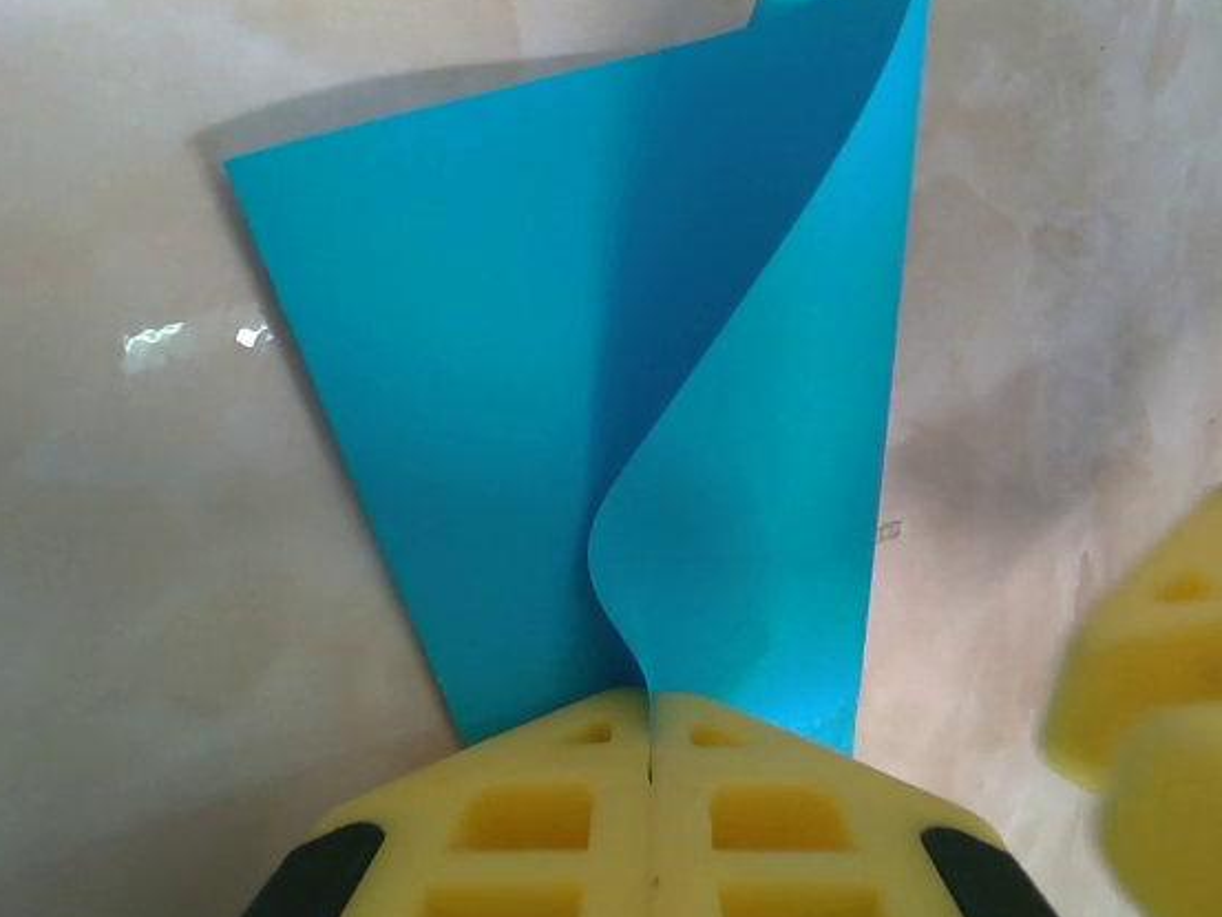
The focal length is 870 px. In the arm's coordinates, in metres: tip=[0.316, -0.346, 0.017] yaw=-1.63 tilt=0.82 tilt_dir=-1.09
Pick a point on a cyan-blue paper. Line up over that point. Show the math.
Cyan-blue paper: at (593, 299)
Going straight down, the gripper lands at: (630, 723)
Gap right in the picture: about -0.010 m
Gap up in the picture: about 0.046 m
Picture right, in the arm's axes = (cos(yaw), sin(yaw)) = (cos(-1.63), sin(-1.63)) = (-0.059, -0.998)
Picture up, in the arm's axes = (-sin(yaw), cos(yaw)) = (0.998, -0.059)
Move = gap right * picture right + gap up * picture up = -0.010 * (-0.059, -0.998) + 0.046 * (0.998, -0.059) = (0.046, 0.007) m
Target = tip + move = (0.316, -0.346) + (0.046, 0.007) = (0.362, -0.339) m
Length of the move = sqrt(0.046^2 + 0.007^2) = 0.047 m
Lined up before moving (within 0.02 m)? 0.047 >= 0.02, so no
